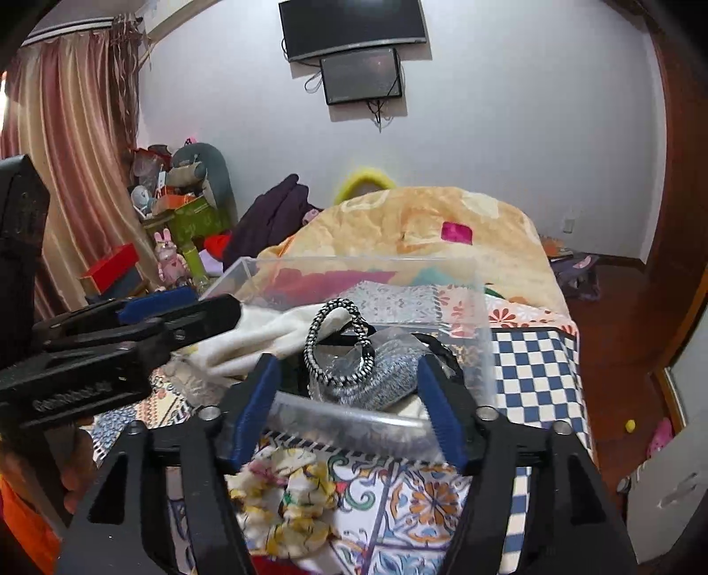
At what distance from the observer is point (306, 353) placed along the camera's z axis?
0.596ft

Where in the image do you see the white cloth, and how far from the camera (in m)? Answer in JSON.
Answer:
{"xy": [266, 336], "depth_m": 0.187}

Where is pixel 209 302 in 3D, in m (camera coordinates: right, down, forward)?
(-0.067, 0.005, 0.122)

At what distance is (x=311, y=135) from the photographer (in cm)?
137.1

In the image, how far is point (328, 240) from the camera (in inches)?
30.09

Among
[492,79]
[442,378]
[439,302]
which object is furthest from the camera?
[492,79]

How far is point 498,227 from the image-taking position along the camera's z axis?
650 mm

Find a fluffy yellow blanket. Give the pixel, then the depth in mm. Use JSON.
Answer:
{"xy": [421, 230], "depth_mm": 680}

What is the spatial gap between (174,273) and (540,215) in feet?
6.439

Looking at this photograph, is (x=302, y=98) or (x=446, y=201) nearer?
(x=446, y=201)

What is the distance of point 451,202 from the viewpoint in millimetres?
704

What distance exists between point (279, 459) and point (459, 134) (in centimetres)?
154.3

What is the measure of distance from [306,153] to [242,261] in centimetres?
138.5

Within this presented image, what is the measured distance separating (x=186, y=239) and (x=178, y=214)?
0.525 feet

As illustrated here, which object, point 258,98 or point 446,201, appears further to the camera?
point 258,98

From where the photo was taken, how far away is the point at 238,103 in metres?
1.297

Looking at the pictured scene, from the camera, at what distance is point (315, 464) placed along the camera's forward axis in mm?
157

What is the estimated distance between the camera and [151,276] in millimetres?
1502

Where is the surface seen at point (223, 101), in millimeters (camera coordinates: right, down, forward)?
(-776, -1214, 1295)

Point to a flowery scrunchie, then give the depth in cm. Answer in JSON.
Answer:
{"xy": [288, 500], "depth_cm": 14.0}
